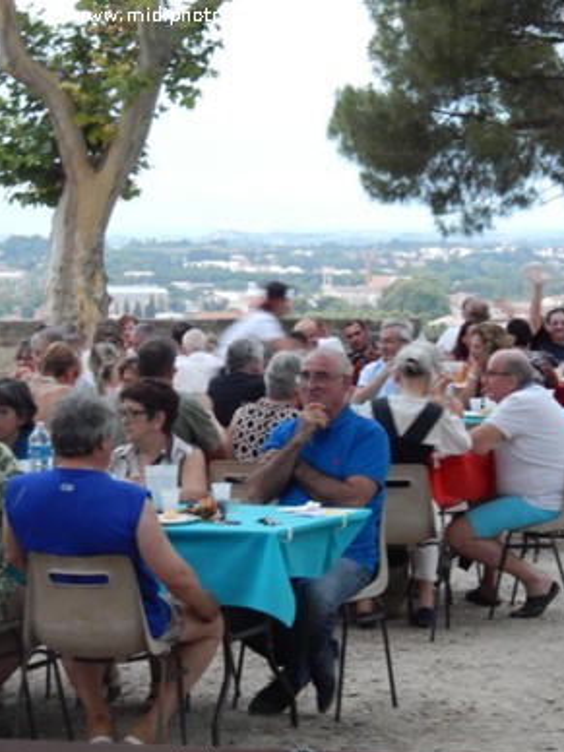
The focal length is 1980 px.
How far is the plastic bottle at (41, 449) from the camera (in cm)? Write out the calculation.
Edge pixels: (37, 422), (40, 470)
True size ≈ 19.5 cm
Size in the image = √((40 − 37)² + (470 − 422)²) = 48 px
Depth = focal length × true size ÷ size in the image = 1980 × 19.5 ÷ 48 = 804.4 cm
